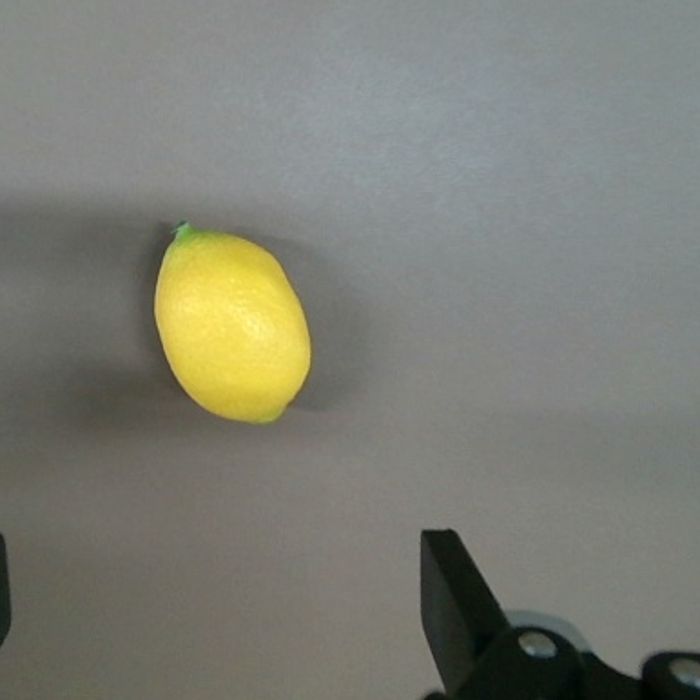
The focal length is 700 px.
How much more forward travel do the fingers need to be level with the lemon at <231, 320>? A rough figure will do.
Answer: Still 5 in.
